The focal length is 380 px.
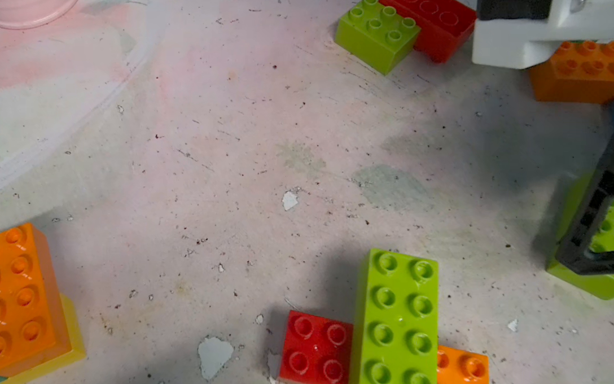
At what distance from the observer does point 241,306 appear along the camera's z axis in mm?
206

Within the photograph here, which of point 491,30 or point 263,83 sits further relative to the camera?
point 263,83

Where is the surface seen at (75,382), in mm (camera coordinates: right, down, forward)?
(-121, 93, 172)

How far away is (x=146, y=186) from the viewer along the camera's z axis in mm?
229

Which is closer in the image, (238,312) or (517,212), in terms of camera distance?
(238,312)

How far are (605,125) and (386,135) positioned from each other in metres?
0.14

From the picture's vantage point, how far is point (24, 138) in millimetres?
232

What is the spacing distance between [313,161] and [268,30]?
115 mm

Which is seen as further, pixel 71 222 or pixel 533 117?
pixel 533 117

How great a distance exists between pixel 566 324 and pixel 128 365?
23.7 cm

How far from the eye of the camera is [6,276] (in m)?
0.15

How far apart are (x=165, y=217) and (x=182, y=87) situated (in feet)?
0.32

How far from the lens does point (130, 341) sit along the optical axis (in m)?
0.19

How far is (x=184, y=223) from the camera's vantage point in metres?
0.22

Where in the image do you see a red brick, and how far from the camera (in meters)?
[428,14], 0.301 meters

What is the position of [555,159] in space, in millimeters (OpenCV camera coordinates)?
(152, -17, 285)

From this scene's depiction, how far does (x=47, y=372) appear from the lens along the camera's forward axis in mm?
171

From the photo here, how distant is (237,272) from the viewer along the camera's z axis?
8.44 inches
